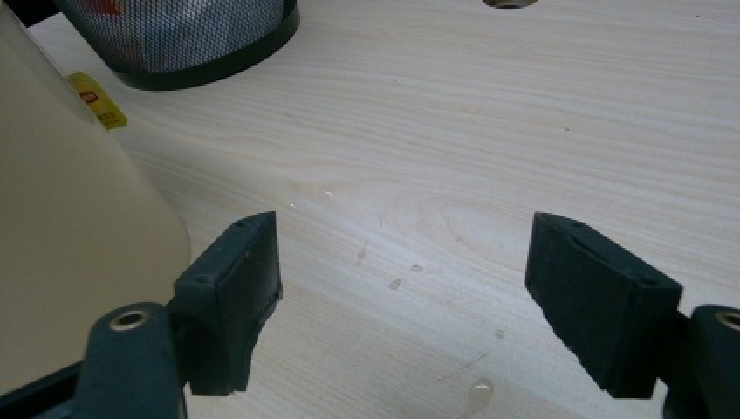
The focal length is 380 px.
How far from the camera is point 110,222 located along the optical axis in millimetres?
146

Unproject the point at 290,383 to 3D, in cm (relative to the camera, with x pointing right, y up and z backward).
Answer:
(-3.2, -7.1, -15.4)

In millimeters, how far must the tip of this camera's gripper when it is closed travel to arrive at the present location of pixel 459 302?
71

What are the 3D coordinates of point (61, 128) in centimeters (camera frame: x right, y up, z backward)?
(-10.3, 2.8, -12.6)

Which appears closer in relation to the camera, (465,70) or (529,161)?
(529,161)

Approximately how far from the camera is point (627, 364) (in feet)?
0.227

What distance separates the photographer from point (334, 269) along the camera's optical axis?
0.186 metres

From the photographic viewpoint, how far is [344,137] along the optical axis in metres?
0.249

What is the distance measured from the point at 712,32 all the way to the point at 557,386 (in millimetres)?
289

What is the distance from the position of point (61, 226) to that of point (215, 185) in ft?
0.371

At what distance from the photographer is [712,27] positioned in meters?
0.272

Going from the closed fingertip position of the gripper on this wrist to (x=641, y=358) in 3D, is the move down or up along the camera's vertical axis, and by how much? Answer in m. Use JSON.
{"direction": "down", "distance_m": 0.019}

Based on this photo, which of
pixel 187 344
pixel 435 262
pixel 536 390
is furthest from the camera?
pixel 435 262

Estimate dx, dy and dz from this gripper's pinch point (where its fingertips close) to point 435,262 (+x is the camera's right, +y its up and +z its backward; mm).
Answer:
(23, -17, -69)

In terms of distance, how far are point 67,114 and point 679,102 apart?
0.313 metres

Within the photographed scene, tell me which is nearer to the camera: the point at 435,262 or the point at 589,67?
the point at 435,262

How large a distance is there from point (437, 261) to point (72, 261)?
0.145m

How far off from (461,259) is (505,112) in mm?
116

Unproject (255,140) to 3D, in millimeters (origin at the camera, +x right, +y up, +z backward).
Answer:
(-77, 48, -259)

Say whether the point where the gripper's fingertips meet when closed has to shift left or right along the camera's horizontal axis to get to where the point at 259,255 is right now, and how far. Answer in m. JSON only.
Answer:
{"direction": "left", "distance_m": 0.034}

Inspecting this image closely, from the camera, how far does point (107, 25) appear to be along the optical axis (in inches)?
11.16

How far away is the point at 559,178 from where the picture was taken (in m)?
0.204

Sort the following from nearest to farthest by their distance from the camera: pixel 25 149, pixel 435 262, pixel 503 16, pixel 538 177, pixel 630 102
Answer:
pixel 25 149, pixel 435 262, pixel 538 177, pixel 630 102, pixel 503 16

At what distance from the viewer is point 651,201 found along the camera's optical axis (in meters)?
0.187

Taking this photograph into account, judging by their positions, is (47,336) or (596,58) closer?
(47,336)

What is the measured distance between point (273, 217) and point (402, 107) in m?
0.186

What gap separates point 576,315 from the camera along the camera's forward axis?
81 mm
